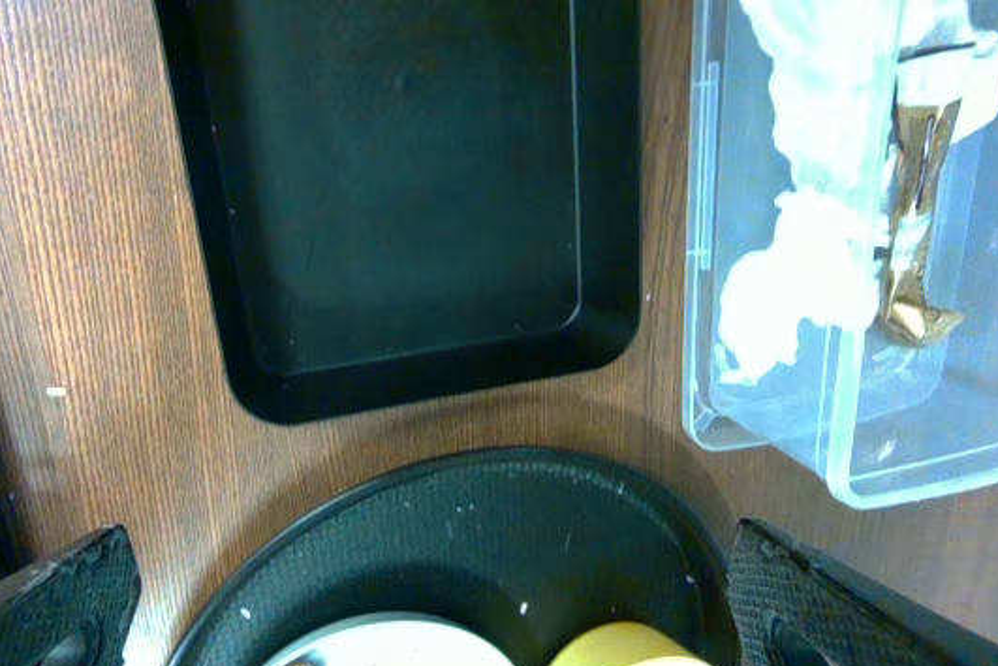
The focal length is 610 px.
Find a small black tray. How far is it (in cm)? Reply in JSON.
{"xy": [412, 134], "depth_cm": 28.0}
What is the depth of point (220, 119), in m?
0.257
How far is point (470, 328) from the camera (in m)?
0.311
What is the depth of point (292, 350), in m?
0.289
